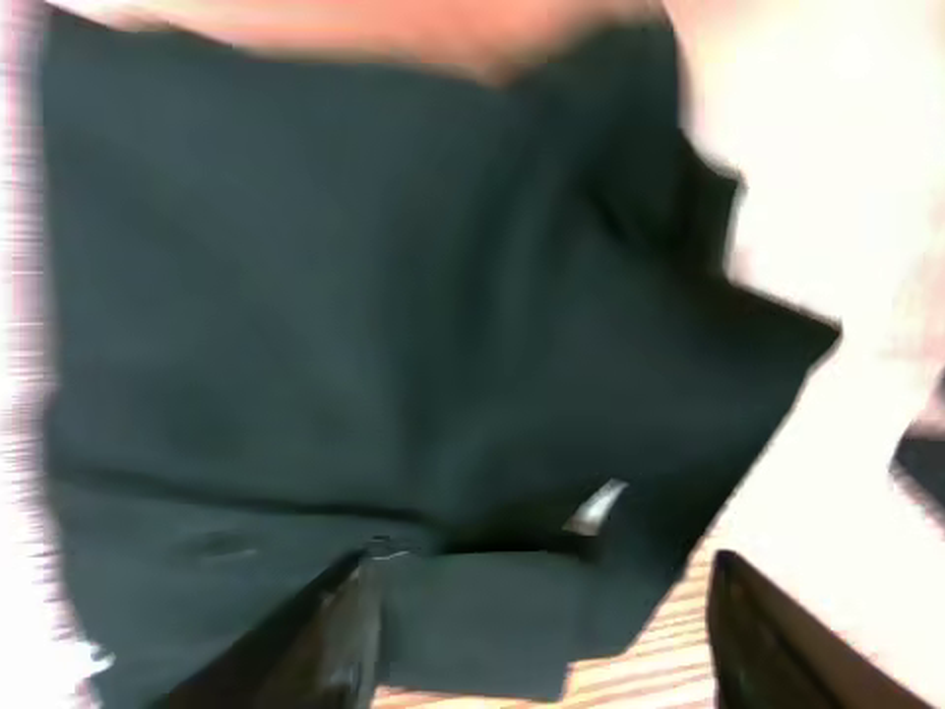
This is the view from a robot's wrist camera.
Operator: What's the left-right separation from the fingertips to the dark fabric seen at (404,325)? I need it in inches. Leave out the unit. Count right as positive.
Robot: -1.9
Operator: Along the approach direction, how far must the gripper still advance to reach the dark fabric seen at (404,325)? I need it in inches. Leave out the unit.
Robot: 5.0
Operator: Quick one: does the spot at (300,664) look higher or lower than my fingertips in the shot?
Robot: lower
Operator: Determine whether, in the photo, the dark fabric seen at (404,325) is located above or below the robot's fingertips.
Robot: above
